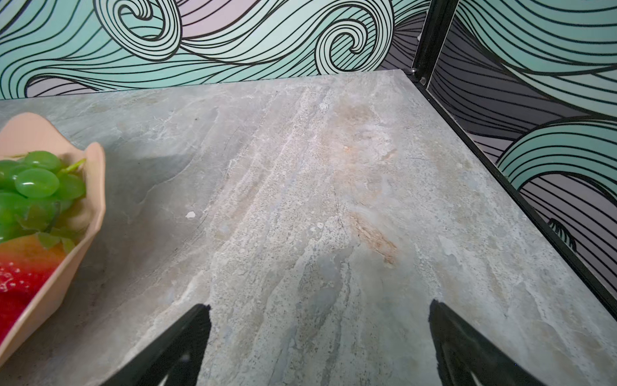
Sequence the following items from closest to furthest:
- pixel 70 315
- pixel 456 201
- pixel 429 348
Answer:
pixel 429 348, pixel 70 315, pixel 456 201

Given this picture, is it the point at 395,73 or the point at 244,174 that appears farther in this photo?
the point at 395,73

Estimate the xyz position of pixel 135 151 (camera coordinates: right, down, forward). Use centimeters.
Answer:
(-20.7, -4.7, 27.4)

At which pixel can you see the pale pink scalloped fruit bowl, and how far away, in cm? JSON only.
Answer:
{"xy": [93, 185], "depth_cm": 16.5}

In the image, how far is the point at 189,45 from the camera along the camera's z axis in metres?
0.373

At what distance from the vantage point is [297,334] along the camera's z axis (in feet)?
0.501

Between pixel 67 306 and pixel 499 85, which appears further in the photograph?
pixel 499 85

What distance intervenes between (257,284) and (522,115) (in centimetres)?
35.8

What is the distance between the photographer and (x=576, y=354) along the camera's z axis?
138mm

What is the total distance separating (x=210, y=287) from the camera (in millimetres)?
174

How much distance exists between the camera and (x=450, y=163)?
0.803ft

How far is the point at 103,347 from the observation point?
154 millimetres

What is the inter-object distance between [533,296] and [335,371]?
155 mm

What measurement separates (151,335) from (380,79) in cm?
41.0

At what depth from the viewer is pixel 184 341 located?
0.074 metres

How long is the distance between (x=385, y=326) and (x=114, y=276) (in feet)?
0.689

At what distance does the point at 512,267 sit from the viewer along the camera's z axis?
17.3cm

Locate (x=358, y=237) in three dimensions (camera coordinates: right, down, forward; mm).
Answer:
(44, 37, 194)
